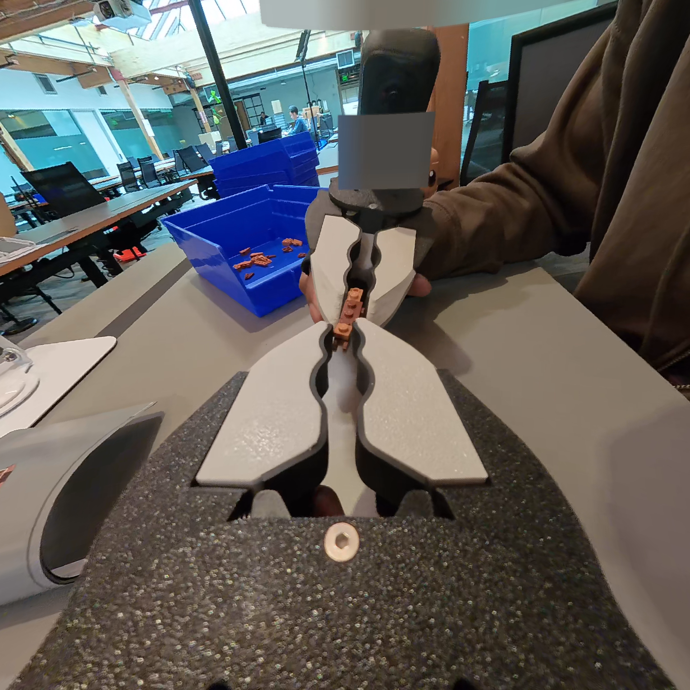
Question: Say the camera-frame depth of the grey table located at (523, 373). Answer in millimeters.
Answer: 236 millimeters or so.

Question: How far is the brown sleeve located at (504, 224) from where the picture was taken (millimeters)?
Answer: Roughly 337 millimeters.

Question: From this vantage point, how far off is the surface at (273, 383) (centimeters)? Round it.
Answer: About 9 centimeters from the camera.

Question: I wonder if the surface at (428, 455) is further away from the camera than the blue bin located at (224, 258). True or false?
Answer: false

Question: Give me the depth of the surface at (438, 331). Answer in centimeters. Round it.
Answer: Somewhere near 30 centimeters.

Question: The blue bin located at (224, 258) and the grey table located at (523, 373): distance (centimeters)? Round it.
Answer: Somewhere around 31 centimeters.

